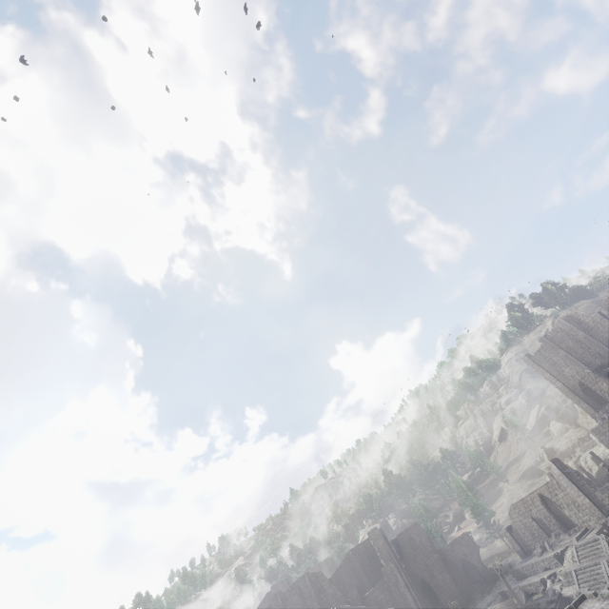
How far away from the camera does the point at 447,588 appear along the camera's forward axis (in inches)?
1734

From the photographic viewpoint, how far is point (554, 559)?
32.7 metres

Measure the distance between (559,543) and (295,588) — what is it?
31750 mm

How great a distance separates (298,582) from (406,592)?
1352cm

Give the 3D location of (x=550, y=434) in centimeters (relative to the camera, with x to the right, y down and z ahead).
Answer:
(6301, 3327, 7800)

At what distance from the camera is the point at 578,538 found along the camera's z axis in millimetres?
31609

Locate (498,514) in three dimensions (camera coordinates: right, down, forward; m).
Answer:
(44.00, 47.67, 69.19)

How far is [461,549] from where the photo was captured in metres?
46.6

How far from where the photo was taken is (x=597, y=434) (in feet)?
144

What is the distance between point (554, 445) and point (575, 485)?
48.4 meters

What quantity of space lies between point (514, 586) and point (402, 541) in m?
16.2

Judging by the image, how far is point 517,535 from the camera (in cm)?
4022

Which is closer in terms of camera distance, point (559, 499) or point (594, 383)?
point (559, 499)

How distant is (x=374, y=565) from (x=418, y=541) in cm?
823

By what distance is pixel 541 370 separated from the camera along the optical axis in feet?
171

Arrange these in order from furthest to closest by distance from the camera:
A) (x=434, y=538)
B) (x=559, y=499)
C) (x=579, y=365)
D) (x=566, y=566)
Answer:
1. (x=434, y=538)
2. (x=579, y=365)
3. (x=559, y=499)
4. (x=566, y=566)

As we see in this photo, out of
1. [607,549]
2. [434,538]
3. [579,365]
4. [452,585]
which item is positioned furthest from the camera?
[434,538]

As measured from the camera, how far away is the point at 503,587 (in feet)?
125

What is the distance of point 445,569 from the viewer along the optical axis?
45188 mm

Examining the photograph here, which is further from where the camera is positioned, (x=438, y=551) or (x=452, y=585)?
(x=438, y=551)

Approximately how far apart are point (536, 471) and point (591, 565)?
5280cm

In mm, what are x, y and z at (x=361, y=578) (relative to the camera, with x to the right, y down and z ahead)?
(8280, 40009, 44531)

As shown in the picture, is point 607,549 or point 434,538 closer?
point 607,549
